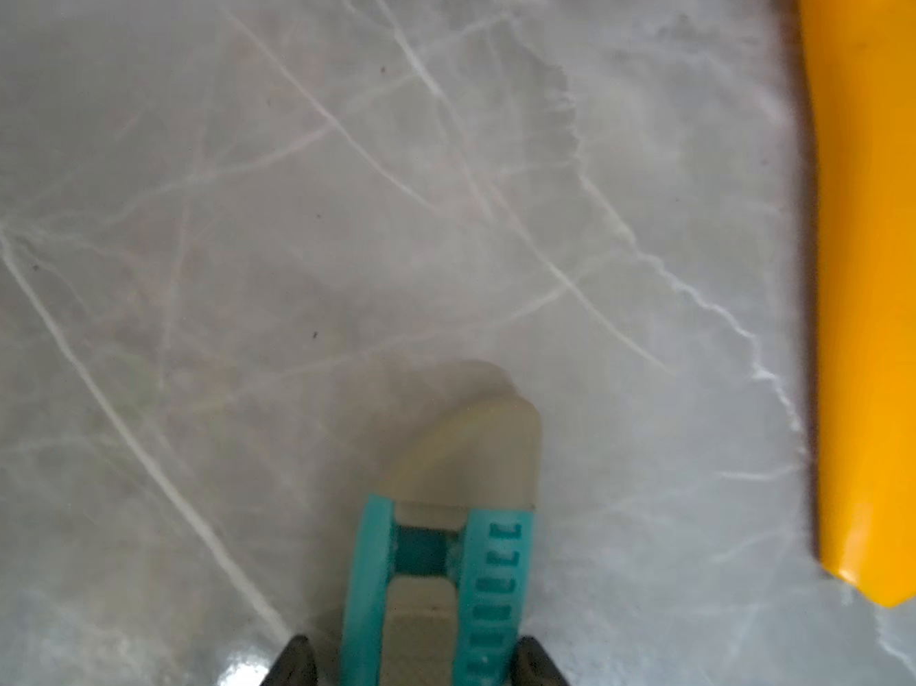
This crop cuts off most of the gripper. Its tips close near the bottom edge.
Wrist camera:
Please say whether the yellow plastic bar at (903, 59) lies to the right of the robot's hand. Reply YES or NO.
YES.
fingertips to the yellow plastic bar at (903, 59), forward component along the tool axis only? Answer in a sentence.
The remaining forward travel before the fingers are even with the yellow plastic bar at (903, 59) is 3.9 centimeters.
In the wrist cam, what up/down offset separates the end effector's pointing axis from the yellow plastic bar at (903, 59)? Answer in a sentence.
On the wrist cam picture, the yellow plastic bar at (903, 59) is away from where the fingers aim, vertically, by 10.3 centimeters up.
